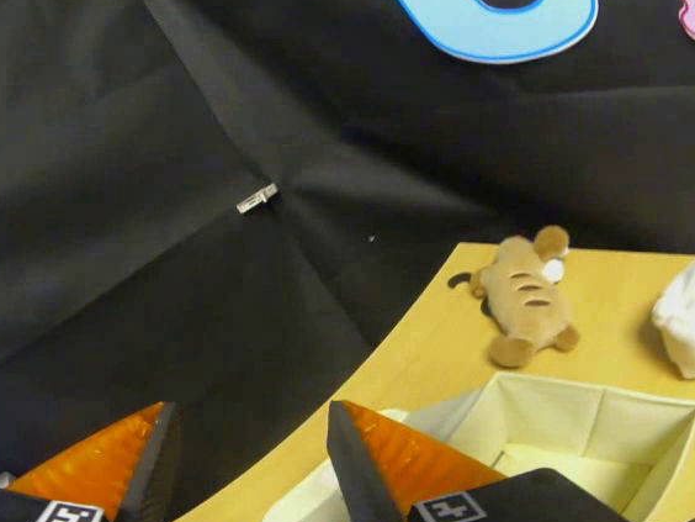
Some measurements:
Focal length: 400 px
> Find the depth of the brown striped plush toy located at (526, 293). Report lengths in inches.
About 20.5 in
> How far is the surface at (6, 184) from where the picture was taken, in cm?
About 58.2 cm
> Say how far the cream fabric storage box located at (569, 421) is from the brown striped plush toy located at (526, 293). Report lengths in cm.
About 26.4 cm
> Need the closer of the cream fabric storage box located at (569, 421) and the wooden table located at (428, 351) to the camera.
The cream fabric storage box
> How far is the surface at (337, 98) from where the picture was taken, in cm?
About 77.8 cm
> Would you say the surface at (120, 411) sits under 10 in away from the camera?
No
